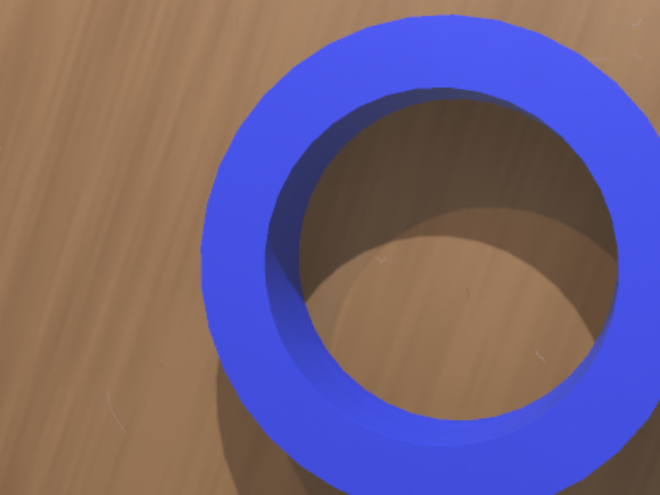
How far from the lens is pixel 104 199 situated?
249 millimetres

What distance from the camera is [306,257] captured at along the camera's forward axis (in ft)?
0.769

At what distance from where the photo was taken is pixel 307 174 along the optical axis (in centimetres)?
22.2

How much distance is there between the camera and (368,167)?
0.751 ft

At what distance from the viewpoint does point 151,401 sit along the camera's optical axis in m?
0.248

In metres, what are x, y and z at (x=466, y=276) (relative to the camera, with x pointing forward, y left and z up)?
(0.223, -0.032, -0.007)

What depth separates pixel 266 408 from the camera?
21.3 centimetres

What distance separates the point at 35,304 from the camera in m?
0.256

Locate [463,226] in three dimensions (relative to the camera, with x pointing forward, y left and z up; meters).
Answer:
(0.223, -0.031, 0.005)

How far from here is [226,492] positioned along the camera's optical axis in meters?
0.243

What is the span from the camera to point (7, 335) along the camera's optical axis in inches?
10.17
